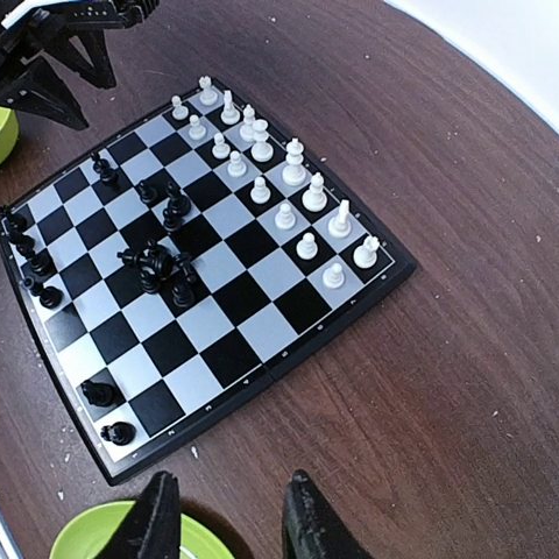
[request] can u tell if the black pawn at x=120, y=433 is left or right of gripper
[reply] left
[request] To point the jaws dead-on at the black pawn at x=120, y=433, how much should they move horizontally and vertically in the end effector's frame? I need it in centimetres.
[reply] left 7.2 centimeters and down 11.0 centimeters
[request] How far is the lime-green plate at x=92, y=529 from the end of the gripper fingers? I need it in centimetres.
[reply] 22.0 centimeters
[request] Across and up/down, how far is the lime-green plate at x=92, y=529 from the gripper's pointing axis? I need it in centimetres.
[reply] left 9.8 centimeters and down 17.9 centimeters
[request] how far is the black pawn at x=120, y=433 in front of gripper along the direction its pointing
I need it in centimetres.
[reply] 12.2 centimeters
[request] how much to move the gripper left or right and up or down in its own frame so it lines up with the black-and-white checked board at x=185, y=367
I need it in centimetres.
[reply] left 2.9 centimeters and down 8.2 centimeters
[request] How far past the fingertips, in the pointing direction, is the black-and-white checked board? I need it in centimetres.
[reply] 16.3 centimeters
